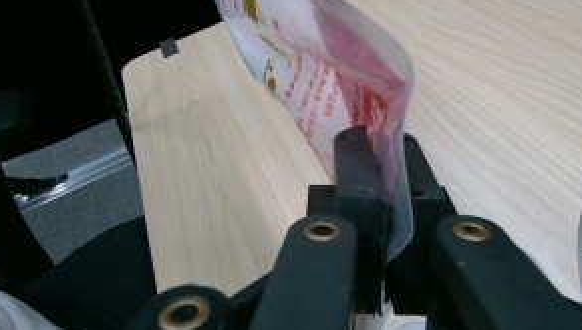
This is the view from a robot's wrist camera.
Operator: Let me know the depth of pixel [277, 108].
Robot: 0.433 meters
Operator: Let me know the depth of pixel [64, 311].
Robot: 0.417 meters
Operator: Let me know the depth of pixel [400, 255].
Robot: 0.082 meters
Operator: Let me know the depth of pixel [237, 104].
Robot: 0.456 meters
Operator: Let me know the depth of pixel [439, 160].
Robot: 0.333 meters
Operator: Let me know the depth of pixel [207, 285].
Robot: 0.320 meters
